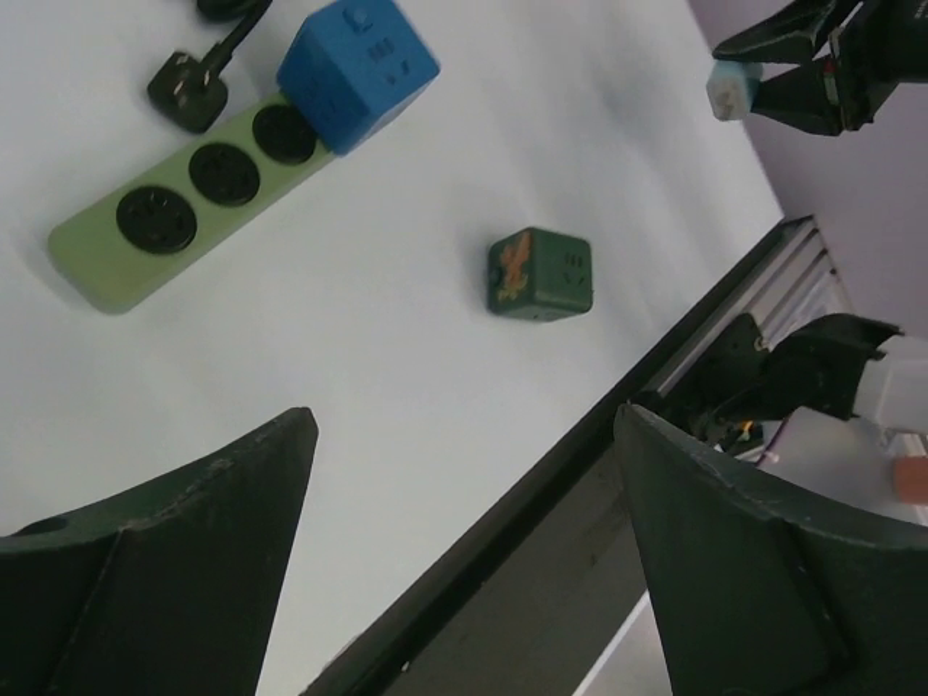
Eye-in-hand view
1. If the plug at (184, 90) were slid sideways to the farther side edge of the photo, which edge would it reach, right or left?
right
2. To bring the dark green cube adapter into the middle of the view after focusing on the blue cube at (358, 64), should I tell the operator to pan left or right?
right
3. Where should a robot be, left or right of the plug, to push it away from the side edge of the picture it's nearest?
left
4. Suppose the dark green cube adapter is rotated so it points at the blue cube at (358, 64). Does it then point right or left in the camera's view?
left
